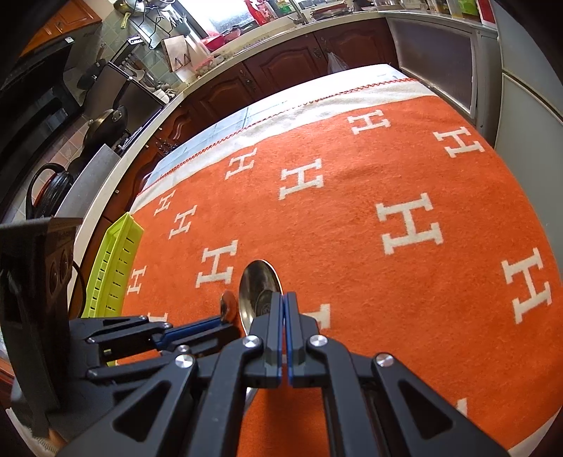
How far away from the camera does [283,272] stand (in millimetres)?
165

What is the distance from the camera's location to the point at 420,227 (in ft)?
0.427

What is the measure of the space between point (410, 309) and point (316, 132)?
0.724 ft

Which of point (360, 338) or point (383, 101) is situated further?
point (383, 101)

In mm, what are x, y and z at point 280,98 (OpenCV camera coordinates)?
(-3, -290, 362)

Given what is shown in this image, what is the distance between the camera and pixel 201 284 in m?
0.198

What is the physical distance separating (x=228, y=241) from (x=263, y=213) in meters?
0.044

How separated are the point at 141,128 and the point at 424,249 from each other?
1.107 m

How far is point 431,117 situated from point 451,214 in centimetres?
14.0

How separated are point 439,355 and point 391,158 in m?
0.165

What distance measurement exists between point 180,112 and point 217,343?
1.068 m

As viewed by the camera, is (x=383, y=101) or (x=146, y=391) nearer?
(x=146, y=391)

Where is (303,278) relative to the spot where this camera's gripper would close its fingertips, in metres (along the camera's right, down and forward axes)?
(0.014, -0.010, 0.025)

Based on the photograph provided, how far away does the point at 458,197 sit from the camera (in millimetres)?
124

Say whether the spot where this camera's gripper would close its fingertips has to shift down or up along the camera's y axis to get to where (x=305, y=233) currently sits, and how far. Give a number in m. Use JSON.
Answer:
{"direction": "up", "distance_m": 0.044}

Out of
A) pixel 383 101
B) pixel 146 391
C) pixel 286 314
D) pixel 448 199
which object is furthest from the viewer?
pixel 383 101

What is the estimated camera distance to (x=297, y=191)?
201 mm

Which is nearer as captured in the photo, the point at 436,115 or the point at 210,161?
the point at 436,115

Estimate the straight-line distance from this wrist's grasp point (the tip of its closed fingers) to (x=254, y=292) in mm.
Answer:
23

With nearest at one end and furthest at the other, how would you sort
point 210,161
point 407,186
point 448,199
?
point 448,199, point 407,186, point 210,161

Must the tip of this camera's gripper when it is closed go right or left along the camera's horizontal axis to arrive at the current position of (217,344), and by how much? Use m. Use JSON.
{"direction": "left", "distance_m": 0.045}

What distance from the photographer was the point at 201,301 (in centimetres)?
18.8

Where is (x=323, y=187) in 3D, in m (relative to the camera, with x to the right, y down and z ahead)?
(0.037, -0.050, 0.188)

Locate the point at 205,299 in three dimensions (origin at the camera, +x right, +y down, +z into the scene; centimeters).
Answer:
(-7.1, 5.3, 18.6)

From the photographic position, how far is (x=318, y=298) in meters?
0.142

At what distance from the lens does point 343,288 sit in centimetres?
13.7

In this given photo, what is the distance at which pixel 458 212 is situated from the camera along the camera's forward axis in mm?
119
